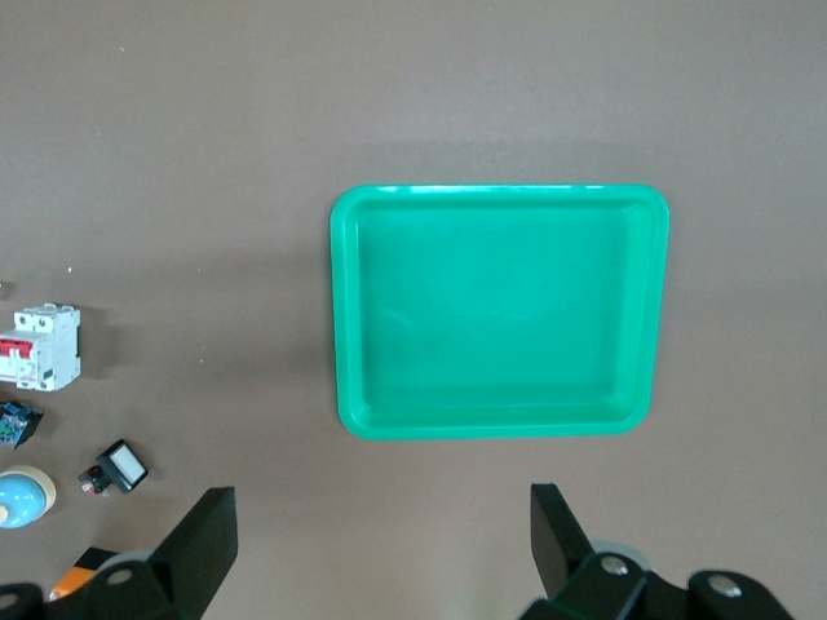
Operator: lateral offset of the green tray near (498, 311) from the end effector's fingertips. (in centimetres) Return JSON. Positive means right.
Robot: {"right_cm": 10.1}
Operator: What is the vertical displacement of the green tray from the gripper axis in the gripper's own frame in centimetres? Return JSON. Use signs: + is down.
Robot: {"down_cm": -1.7}
Operator: How far should I advance the hand so its fingertips are level with the green tray in centimetres? Return JSON.
Robot: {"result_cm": 37.1}
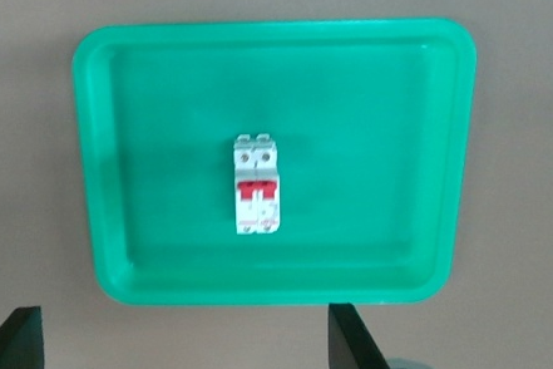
Operator: lateral offset of the breaker from the end effector's fingertips. (in centimetres) Return JSON. Count right as positive.
Robot: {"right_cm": 4.3}
Operator: What is the vertical displacement of the green tray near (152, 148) from the gripper axis in the gripper's own frame in centimetres? Return JSON. Count down as positive.
Robot: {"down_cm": -1.5}
Operator: How far should I advance the hand so its fingertips are level with the breaker in centimetres? Return JSON.
Robot: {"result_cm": 22.2}
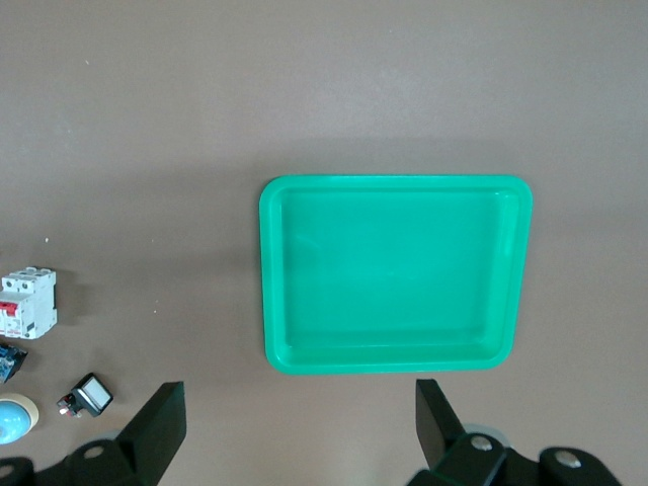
Operator: lateral offset of the breaker near (27, 302) from the end effector's fingertips. (in centimetres) Return JSON. Positive means right.
Robot: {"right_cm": -33.5}
Operator: How far should I advance the hand so its fingertips are level with the breaker near (27, 302) in centimetres? Return JSON.
Robot: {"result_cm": 28.9}
